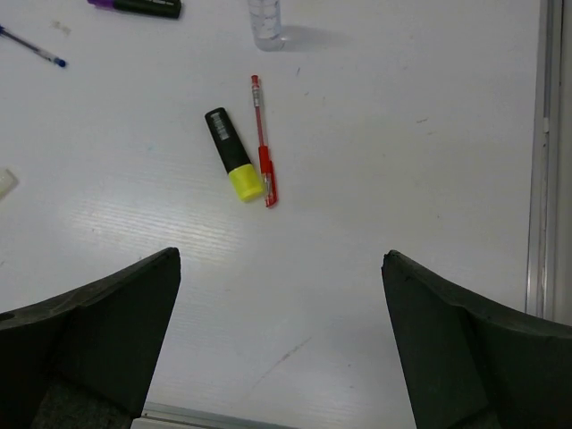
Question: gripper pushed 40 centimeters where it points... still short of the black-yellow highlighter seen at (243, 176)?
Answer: No

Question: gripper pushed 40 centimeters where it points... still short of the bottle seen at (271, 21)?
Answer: No

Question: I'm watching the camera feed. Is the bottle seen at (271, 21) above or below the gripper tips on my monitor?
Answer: In the image, the bottle seen at (271, 21) is above the gripper tips.

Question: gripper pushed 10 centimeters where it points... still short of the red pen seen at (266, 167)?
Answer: Yes

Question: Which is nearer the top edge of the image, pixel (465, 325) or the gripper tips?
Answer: The gripper tips are closer to the top edge than pixel (465, 325).

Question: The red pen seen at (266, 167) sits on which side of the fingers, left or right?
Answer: I'd say left.

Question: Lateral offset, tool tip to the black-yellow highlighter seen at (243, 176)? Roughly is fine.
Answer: About 5 centimeters left, I think.

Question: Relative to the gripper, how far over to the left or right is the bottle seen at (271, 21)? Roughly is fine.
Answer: Best guess: 2 centimeters left.

